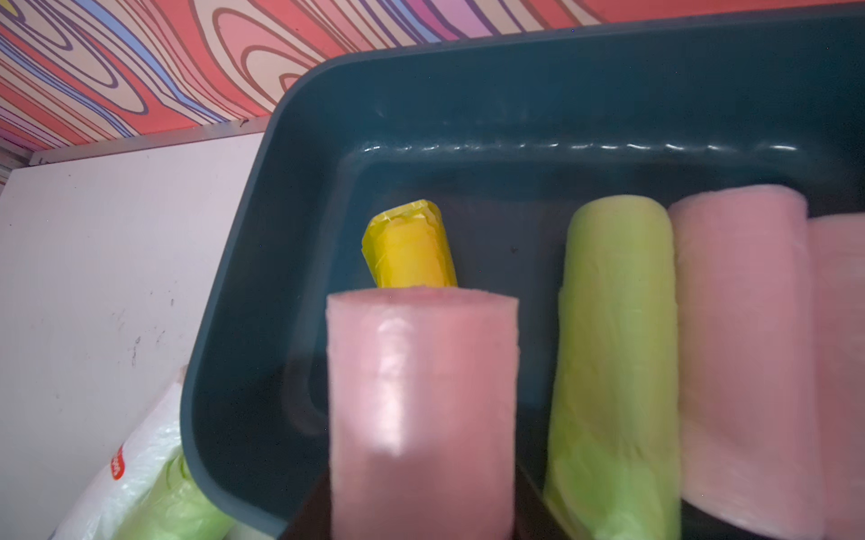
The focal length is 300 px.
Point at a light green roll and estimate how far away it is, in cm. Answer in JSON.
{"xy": [614, 350], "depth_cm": 14.0}
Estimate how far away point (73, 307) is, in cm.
30.8
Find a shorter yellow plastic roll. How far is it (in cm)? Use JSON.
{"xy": [409, 248], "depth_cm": 17.8}
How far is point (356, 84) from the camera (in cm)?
21.1
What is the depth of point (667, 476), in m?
0.128
